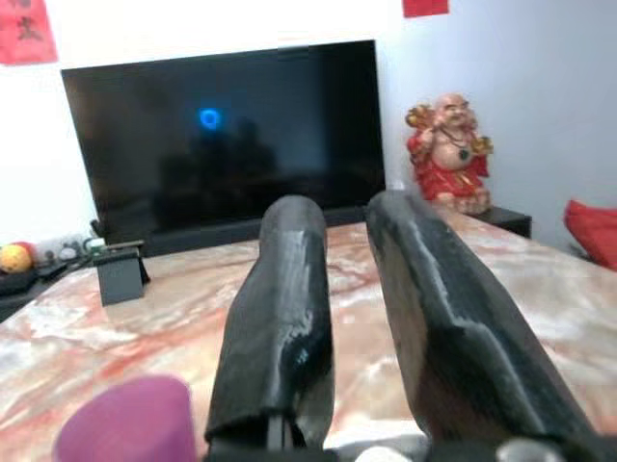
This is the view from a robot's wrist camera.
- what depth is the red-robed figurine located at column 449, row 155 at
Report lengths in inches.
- 54.8 in
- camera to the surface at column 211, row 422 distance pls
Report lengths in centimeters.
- 6.5 cm
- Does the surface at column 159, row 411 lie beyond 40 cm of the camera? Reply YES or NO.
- NO
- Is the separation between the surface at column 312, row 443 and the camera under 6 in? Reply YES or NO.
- YES
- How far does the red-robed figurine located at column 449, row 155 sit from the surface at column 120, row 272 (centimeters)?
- 117.1 cm
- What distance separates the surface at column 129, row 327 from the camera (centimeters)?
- 51.5 cm
